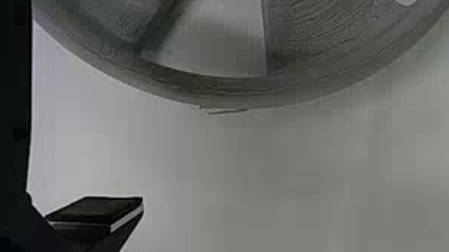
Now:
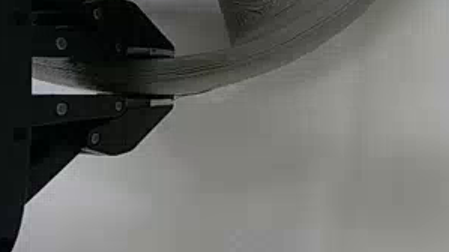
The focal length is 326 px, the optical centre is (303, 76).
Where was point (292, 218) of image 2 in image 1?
[315, 238]
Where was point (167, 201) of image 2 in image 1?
[203, 218]
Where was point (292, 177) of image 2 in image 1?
[315, 200]
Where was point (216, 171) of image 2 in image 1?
[248, 192]
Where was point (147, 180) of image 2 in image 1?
[187, 198]
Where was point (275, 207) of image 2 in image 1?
[300, 227]
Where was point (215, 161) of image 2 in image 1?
[247, 182]
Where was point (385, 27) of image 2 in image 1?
[400, 65]
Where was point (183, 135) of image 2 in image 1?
[220, 159]
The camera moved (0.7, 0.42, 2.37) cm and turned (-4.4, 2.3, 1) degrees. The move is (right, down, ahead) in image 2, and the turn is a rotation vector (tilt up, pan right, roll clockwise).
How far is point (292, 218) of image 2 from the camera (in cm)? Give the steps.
Match in image 1: (315, 238)
Lens distortion: small
Corrected for the turn = (315, 238) rotated by (4.4, -2.3, -1) degrees = (304, 208)
Parallax in x = 304 − 292 = 12 px
Pixels from centre = 304 − 303 = 1 px
Depth = (focal length × move right − pixels from centre × move ahead) / parallax = (326 × 0.7 − 1 × 2.37) / 12 = (228.2 − 2.37) / 12 = 225.83 / 12 = 18.8 cm
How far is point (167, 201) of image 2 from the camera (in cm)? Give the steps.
Match in image 1: (203, 218)
Lens distortion: small
Corrected for the turn = (203, 218) rotated by (4.4, -2.3, -1) degrees = (194, 193)
Parallax in x = 194 − 167 = 27 px
Pixels from centre = 194 − 303 = -109 px
Depth = (focal length × move right − pixels from centre × move ahead) / parallax = (326 × 0.7 − (-109) × 2.37) / 27 = (228.2 − (-258.33)) / 27 = 486.53 / 27 = 18.0 cm
